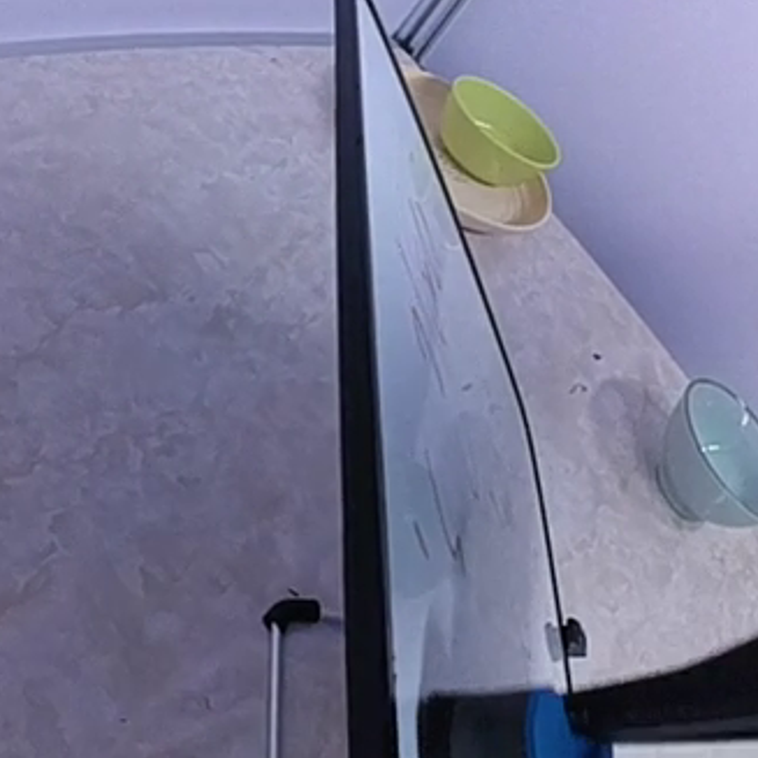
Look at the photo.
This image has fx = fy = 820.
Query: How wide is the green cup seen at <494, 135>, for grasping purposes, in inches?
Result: 3.9
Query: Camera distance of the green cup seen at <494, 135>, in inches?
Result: 27.4
